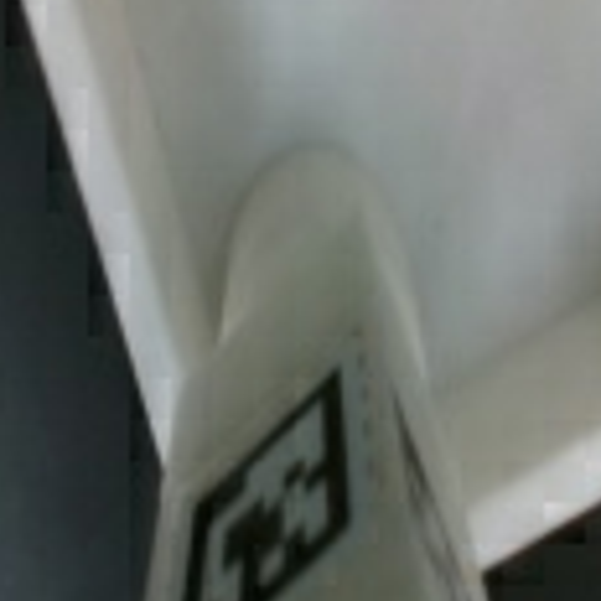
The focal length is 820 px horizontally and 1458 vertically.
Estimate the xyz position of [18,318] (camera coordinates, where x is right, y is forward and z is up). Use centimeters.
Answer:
(-5.2, 15.1, -0.2)

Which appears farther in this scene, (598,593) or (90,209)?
(598,593)

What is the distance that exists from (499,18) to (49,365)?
8.9 cm

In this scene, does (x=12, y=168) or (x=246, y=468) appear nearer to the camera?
(x=246, y=468)

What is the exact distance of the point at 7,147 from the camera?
5.71 inches

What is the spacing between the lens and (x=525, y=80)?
14.3cm

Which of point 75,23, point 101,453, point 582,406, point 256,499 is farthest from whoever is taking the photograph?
point 101,453

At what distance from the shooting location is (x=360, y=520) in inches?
2.91

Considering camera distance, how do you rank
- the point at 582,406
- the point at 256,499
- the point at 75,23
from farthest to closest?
the point at 582,406 > the point at 75,23 > the point at 256,499

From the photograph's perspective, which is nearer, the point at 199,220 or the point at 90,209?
the point at 90,209

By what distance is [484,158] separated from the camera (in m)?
0.145

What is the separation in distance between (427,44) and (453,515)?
0.056 metres

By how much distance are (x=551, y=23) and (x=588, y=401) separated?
0.121 feet

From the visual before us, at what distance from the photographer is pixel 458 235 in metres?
0.148

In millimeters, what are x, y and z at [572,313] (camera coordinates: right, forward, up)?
(50, 151, -1)

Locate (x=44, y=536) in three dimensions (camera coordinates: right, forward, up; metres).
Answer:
(-0.050, 0.160, -0.026)

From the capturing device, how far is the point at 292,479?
8.4 centimetres

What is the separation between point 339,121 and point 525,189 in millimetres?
34

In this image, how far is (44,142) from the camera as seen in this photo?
0.145 meters

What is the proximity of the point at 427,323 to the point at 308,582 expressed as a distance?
0.269 ft

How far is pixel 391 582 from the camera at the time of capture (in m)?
0.067

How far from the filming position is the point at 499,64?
14.2cm

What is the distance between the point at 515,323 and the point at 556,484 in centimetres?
2.7
